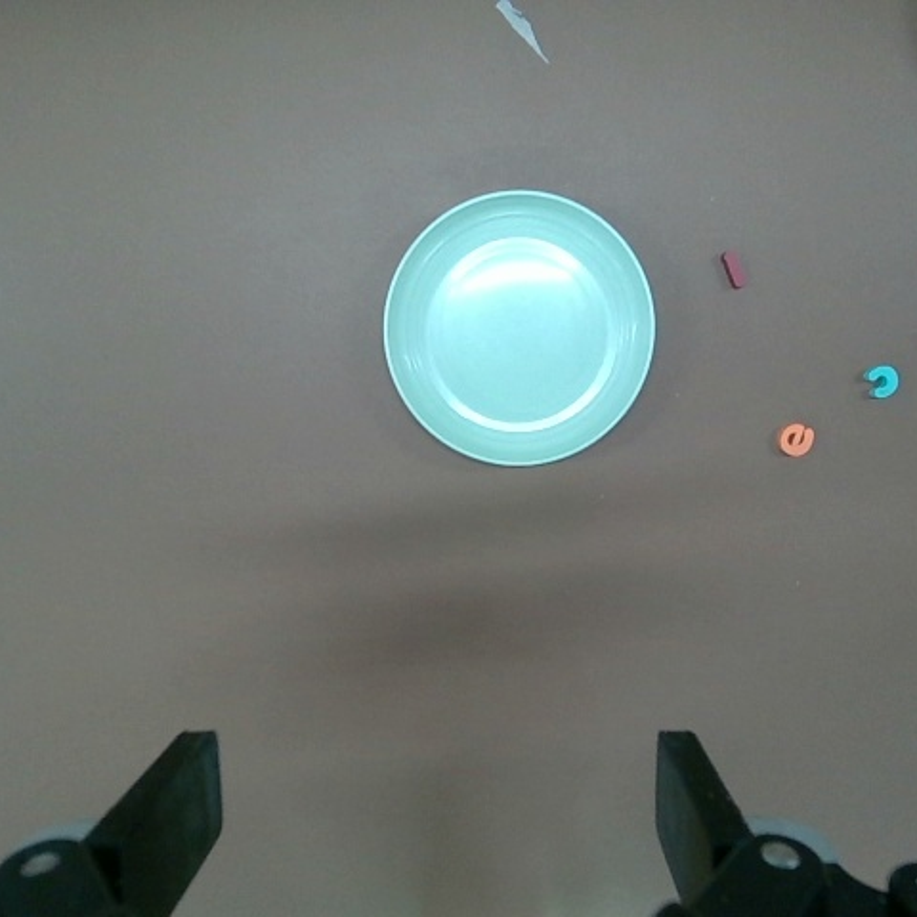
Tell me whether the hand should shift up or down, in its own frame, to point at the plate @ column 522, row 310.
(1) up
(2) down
(1) up
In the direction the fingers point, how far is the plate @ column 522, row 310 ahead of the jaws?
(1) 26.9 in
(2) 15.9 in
(2) 15.9 in
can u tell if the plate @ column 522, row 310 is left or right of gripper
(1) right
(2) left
(1) right
